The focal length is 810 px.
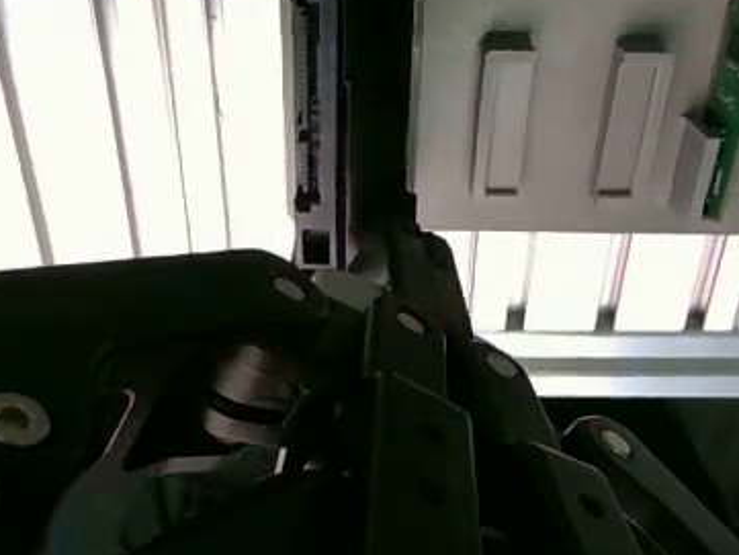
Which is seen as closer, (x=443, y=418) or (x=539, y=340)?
(x=443, y=418)

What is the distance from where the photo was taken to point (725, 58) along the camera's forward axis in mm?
285

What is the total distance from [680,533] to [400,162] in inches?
3.21

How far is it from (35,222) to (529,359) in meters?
0.22

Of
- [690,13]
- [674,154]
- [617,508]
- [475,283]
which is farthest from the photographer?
[475,283]

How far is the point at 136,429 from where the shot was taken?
9.7 centimetres

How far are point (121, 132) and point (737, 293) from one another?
0.865 ft

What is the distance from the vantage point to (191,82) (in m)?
0.30

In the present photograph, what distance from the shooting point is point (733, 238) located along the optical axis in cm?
33.7

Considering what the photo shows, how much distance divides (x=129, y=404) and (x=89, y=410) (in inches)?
0.66

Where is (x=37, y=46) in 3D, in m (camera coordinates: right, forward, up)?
(-0.121, 0.296, 0.084)

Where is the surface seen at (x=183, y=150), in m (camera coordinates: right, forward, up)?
(-0.073, 0.317, 0.049)

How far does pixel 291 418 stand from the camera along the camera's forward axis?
0.11 metres

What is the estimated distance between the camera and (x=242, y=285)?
0.11 meters

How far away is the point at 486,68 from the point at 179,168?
0.408 feet

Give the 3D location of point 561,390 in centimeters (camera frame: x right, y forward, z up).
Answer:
(8.9, 37.4, -5.2)

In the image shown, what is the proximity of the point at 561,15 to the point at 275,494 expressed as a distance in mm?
241

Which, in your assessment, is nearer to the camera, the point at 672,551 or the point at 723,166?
the point at 672,551

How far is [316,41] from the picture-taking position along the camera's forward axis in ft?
0.47

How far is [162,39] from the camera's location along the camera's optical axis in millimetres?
296

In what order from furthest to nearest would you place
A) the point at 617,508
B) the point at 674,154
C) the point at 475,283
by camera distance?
1. the point at 475,283
2. the point at 674,154
3. the point at 617,508

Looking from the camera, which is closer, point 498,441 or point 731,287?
point 498,441

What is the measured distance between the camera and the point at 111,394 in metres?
0.09
